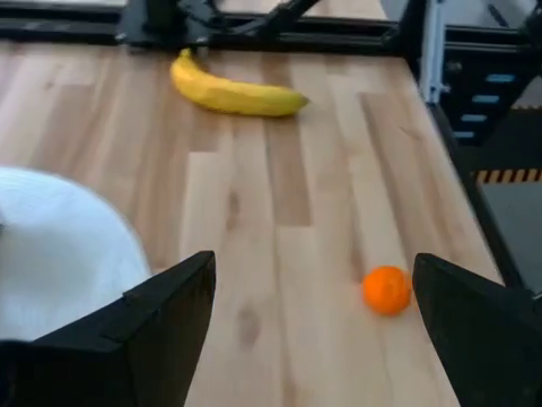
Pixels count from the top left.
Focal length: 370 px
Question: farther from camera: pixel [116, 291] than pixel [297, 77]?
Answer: Nope

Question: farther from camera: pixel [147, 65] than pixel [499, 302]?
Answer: Yep

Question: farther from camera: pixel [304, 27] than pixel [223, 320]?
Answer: Yep

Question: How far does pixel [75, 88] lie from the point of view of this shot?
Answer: Around 47.6 centimetres

